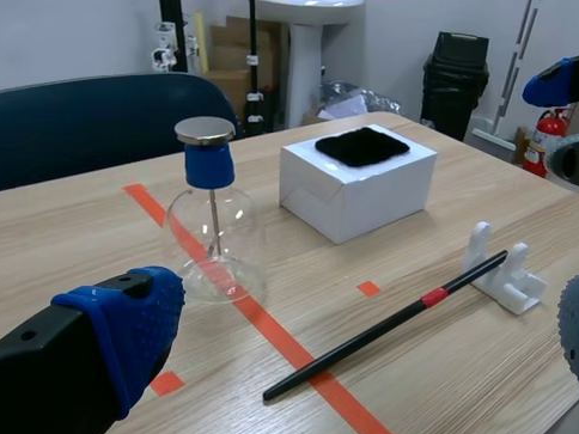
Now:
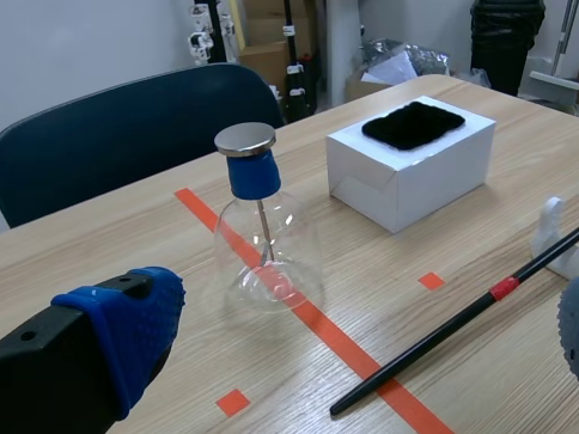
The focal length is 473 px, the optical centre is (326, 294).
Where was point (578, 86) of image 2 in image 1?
[514, 147]
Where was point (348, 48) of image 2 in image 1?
[308, 85]
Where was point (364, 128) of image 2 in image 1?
[317, 144]
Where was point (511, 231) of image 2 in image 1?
[444, 252]
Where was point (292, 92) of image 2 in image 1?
[250, 118]
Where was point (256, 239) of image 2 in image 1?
[205, 229]
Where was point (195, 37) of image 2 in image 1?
[159, 53]
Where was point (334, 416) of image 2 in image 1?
[266, 401]
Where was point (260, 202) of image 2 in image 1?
[212, 193]
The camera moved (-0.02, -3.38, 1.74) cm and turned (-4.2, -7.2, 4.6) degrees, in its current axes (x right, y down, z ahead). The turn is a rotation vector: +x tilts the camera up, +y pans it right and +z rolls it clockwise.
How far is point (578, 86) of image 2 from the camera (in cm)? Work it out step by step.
Match in image 1: (514, 147)
Lens distortion: small
With the camera's turn undone = (514, 147) rotated by (4.2, 7.2, -4.6) degrees = (578, 79)
Disparity in y = 79 - 86 = -7 px, too small to triangulate
Estimated depth ≈ 224.7 cm
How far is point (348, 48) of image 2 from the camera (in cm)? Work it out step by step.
Match in image 1: (308, 85)
Lens distortion: small
With the camera's turn undone = (308, 85) rotated by (4.2, 7.2, -4.6) degrees = (349, 42)
Disparity in y = 42 - 48 = -6 px, too small to triangulate
Estimated depth ≈ 230.4 cm
